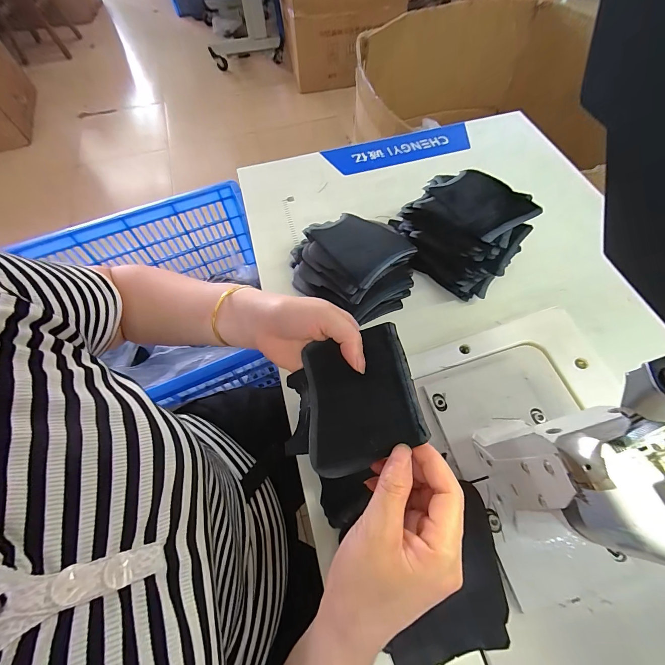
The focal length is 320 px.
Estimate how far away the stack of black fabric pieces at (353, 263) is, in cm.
40.9
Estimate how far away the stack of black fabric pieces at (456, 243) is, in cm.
42.0
